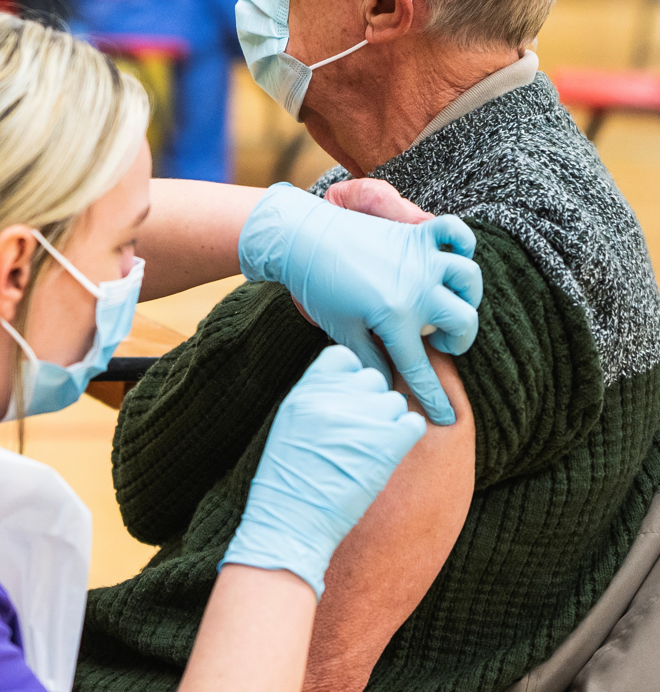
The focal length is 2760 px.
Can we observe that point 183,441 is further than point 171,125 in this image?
No

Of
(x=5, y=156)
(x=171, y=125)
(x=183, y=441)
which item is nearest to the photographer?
(x=5, y=156)

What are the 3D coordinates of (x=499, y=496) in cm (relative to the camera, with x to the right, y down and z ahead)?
(13, 12, 212)

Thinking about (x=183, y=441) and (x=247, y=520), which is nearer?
(x=247, y=520)

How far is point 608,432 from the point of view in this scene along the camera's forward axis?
7.09 feet

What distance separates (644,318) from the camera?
2204 millimetres

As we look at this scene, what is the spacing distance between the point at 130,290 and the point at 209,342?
47cm

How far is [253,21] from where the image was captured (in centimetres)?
254

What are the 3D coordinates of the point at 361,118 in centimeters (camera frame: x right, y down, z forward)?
(3, -20, 246)

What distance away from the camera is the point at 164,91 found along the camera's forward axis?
9.22 m

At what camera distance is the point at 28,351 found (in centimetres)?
187

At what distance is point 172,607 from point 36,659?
417mm

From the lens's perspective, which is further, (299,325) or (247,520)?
(299,325)

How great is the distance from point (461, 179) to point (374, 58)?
196 mm

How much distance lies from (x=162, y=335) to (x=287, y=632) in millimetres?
1489

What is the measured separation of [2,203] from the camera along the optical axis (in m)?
1.71

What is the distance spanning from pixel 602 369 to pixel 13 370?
459mm

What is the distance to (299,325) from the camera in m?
2.33

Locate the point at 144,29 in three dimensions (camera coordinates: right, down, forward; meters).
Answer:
(-0.60, -1.02, 8.90)

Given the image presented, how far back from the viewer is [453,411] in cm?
198

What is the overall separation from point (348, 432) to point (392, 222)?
0.75 feet

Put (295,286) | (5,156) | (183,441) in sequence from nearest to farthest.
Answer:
(5,156), (295,286), (183,441)

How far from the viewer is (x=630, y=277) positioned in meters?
2.15
